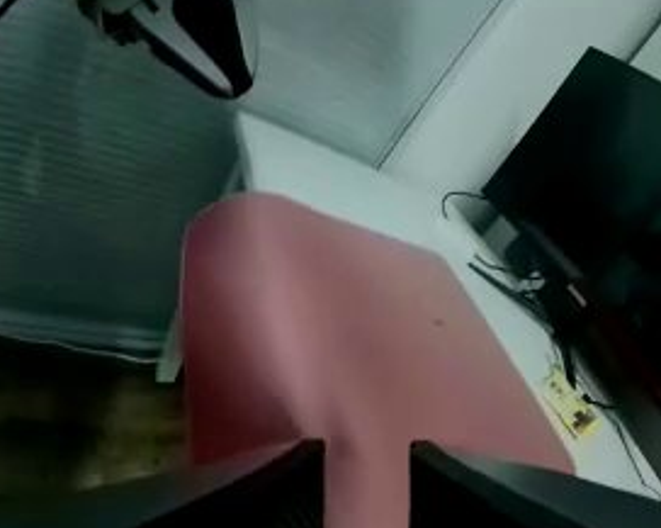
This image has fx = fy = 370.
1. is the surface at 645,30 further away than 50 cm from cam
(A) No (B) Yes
(B) Yes
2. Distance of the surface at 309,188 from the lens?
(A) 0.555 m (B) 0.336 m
(A) 0.555 m
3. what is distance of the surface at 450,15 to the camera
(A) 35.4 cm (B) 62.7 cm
(B) 62.7 cm
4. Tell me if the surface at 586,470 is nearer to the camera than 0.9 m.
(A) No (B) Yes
(B) Yes
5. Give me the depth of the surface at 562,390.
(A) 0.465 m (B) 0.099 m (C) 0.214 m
(A) 0.465 m
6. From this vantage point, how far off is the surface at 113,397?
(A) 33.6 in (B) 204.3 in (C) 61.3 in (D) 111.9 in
(A) 33.6 in
